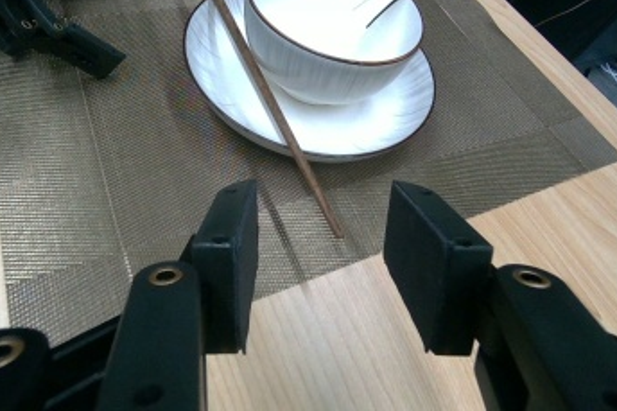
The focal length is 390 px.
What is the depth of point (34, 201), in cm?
21.5
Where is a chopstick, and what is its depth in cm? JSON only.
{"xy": [252, 65], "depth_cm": 24.7}
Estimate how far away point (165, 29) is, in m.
0.306
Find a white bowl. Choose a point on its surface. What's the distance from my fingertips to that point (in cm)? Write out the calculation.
Where the fingertips would meet: at (315, 217), depth ≈ 11.2 cm
White bowl: at (330, 70), depth ≈ 21.7 cm
Forward = object depth − fingertip depth = 21.7 − 11.2 = 10.5 cm
Right of the fingertips ≈ 1.7 cm
Down from the fingertips ≈ -7.6 cm
Distance = √(forward² + right² + down²) = √(10.5² + 1.7² + (-7.6)²) = 13.1 cm
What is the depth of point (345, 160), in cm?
23.9
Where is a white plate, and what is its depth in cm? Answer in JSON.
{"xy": [345, 133], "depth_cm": 27.6}
